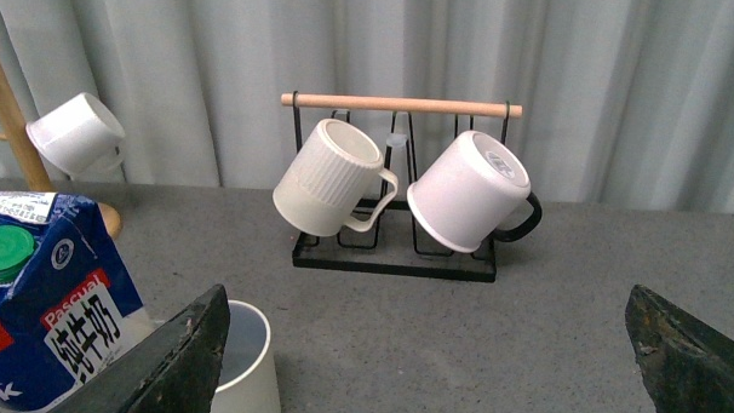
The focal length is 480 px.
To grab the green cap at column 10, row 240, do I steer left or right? That's left.
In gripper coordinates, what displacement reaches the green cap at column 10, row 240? Go 16.9 cm to the left, 5.4 cm down and 9.3 cm forward.
